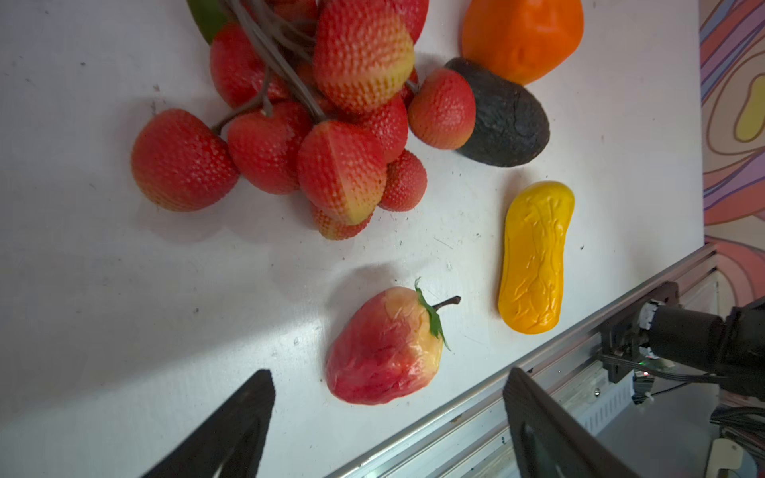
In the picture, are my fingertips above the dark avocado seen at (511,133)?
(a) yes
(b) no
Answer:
b
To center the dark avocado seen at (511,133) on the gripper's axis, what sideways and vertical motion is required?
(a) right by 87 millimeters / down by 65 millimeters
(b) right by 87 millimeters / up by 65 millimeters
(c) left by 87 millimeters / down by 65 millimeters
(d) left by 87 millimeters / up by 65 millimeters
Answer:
b
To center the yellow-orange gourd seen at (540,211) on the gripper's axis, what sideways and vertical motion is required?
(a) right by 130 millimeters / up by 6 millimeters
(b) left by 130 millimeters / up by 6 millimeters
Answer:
a
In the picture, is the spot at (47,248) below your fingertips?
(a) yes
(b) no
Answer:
b
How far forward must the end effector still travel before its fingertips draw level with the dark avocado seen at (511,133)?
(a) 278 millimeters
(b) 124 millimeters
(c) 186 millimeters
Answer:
b
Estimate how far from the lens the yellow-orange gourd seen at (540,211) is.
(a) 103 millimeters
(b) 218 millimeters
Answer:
b
